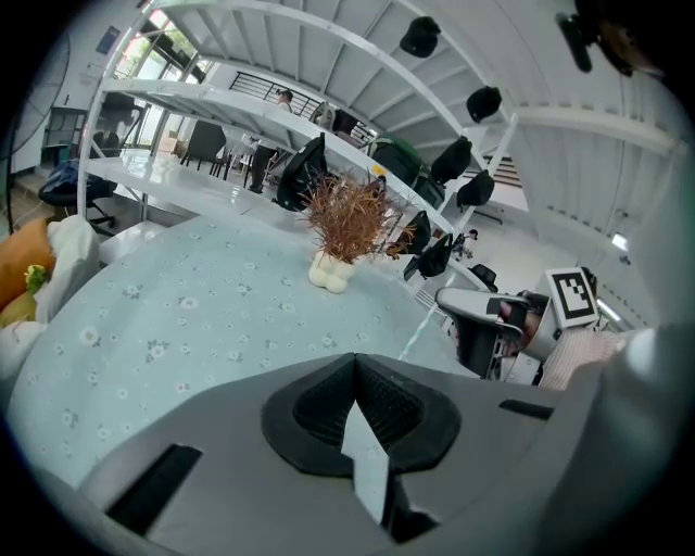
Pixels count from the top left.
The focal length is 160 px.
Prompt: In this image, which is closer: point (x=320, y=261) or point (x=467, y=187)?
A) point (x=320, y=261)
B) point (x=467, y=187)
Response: A

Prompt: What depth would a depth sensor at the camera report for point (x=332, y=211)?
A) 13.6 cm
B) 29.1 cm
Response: B

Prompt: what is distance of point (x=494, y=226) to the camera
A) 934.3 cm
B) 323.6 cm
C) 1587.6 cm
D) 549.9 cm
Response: B

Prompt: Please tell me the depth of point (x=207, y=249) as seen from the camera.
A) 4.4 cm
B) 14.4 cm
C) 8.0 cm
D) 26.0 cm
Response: D

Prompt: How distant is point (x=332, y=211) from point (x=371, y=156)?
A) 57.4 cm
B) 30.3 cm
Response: A

